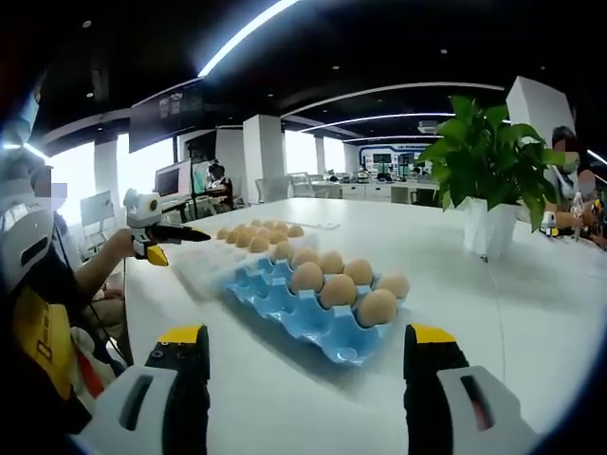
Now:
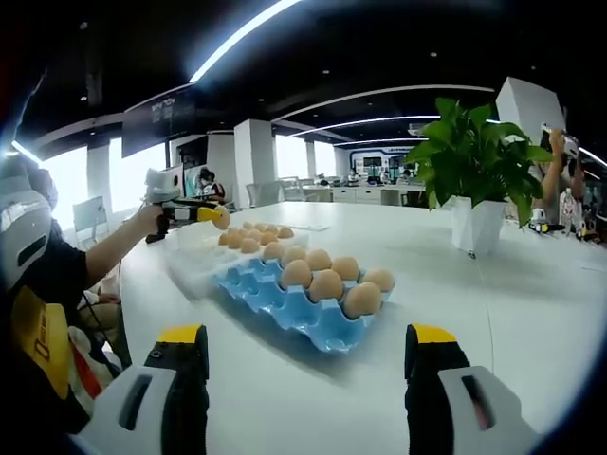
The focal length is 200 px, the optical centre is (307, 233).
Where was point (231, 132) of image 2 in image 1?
[240, 127]
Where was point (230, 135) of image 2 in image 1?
[239, 130]
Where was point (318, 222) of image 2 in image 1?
[328, 220]
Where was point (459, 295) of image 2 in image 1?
[472, 301]
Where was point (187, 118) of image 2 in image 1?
[195, 113]
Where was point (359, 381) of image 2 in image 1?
[371, 393]
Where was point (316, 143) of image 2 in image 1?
[325, 139]
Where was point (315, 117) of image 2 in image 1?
[325, 112]
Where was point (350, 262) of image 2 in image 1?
[363, 265]
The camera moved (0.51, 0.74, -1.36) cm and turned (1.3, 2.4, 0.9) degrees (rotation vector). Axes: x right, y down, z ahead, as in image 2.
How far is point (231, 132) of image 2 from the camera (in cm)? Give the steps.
In image 1: (240, 127)
Lens distortion: too large to triangulate
Depth: about 464.0 cm
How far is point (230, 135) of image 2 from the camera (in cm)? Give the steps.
In image 1: (239, 130)
Lens distortion: too large to triangulate
Depth: about 463.7 cm
